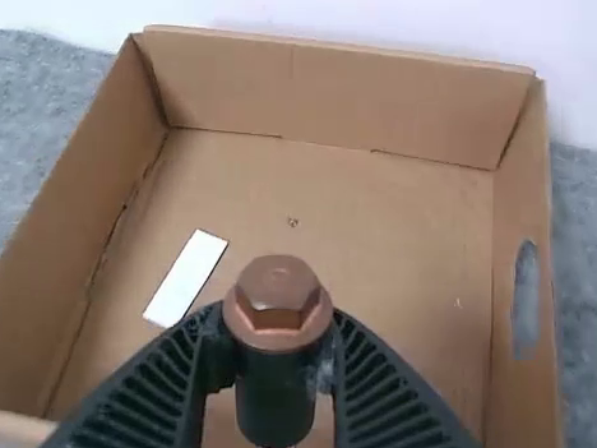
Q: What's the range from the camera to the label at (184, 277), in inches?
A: The camera sees the label at (184, 277) at a depth of 11.0 inches.
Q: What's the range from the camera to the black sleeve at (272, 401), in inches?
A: The camera sees the black sleeve at (272, 401) at a depth of 4.9 inches.
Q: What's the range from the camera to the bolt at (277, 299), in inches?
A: The camera sees the bolt at (277, 299) at a depth of 4.4 inches.
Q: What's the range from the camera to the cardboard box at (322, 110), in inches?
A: The camera sees the cardboard box at (322, 110) at a depth of 11.9 inches.
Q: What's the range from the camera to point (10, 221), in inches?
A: The camera sees point (10, 221) at a depth of 12.0 inches.
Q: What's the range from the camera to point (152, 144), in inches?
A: The camera sees point (152, 144) at a depth of 12.6 inches.
